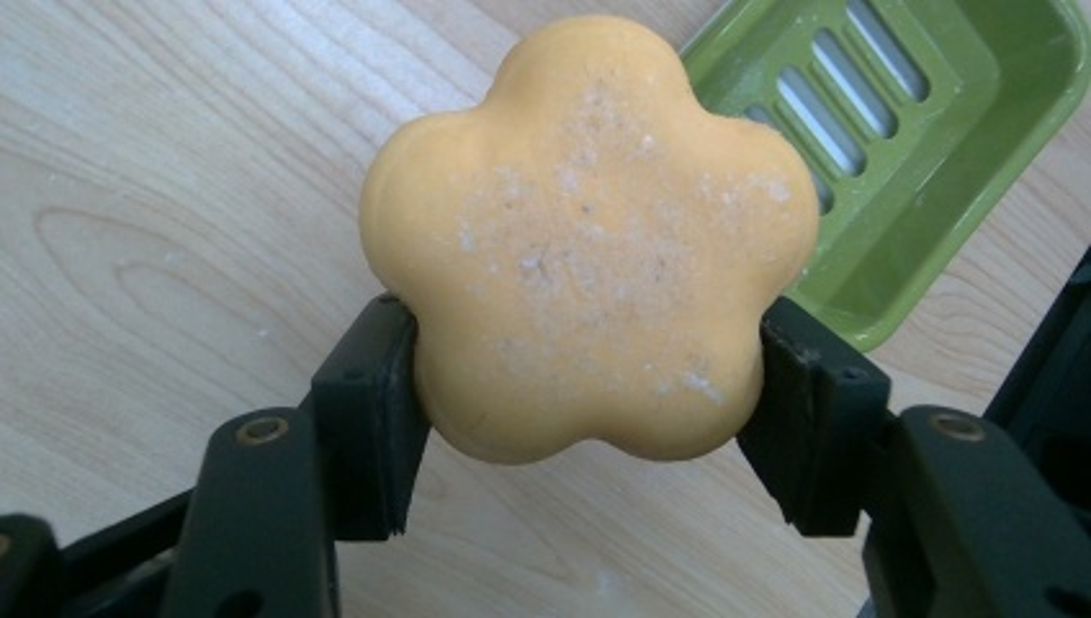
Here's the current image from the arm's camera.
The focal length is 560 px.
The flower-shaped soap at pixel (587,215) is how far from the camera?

I'd say 0.075 meters.

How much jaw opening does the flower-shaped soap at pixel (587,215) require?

The flower-shaped soap at pixel (587,215): about 0.064 meters.

